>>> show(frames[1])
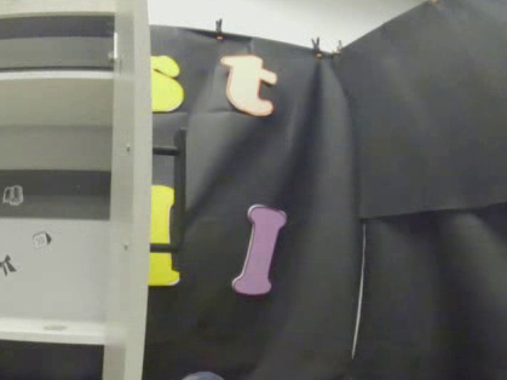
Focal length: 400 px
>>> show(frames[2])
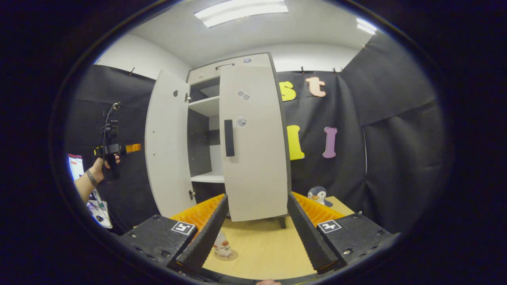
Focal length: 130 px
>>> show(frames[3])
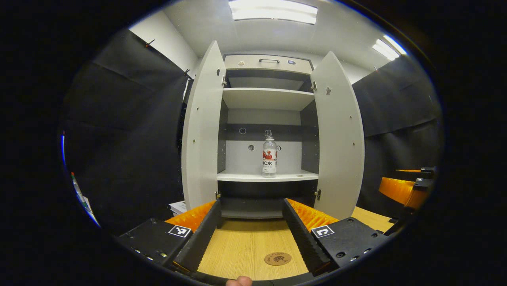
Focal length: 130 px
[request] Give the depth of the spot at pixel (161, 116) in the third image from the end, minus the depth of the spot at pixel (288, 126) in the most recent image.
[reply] 366 mm.
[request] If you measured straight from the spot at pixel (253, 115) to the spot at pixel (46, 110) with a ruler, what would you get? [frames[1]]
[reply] 707 mm.
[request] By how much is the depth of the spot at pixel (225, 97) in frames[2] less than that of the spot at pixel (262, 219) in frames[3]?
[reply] 168 mm.
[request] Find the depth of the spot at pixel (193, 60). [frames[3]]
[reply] 1294 mm.
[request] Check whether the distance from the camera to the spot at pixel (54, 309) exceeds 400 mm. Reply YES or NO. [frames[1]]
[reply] YES.
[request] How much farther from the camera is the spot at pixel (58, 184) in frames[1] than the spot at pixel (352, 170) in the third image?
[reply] 464 mm.
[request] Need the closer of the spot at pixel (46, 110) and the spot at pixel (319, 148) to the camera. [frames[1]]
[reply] The spot at pixel (46, 110).
